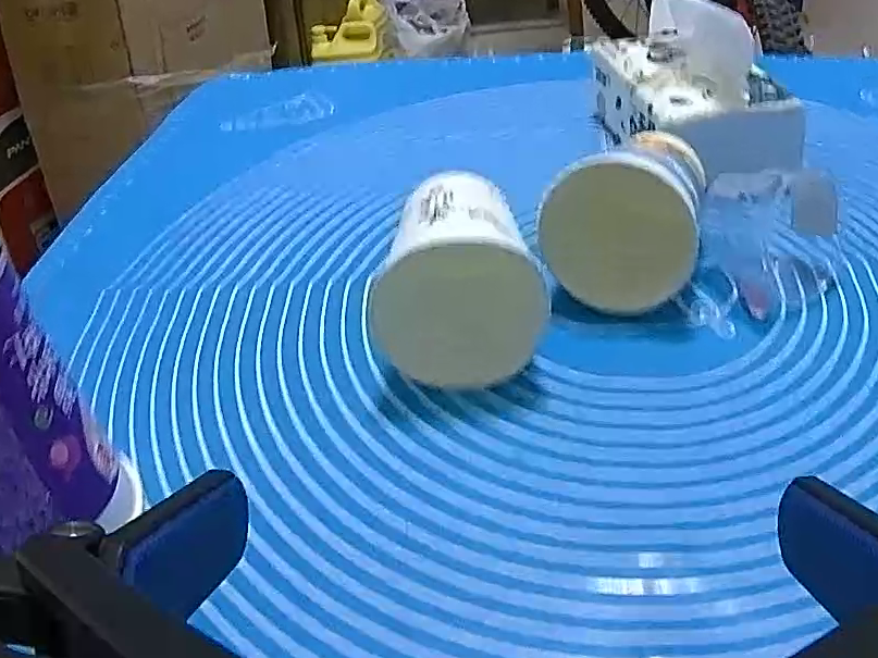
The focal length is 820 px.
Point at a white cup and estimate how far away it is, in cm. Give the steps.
Pixel: (459, 309)
Opposite edges: (387, 254), (546, 320)
Span in the image = √((546 - 387)² + (320 - 254)²) = 172 px
Real span ≈ 6.5 cm
Distance from the camera = focal length · real span / span in the image = 820 · 6.5 / 172 = 31.0 cm
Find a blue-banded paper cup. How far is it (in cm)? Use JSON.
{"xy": [12, 457], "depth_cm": 21.1}
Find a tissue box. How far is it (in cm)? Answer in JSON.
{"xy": [646, 88], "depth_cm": 44.4}
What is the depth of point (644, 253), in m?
0.34
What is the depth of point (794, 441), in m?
0.29
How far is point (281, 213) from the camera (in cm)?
45.1
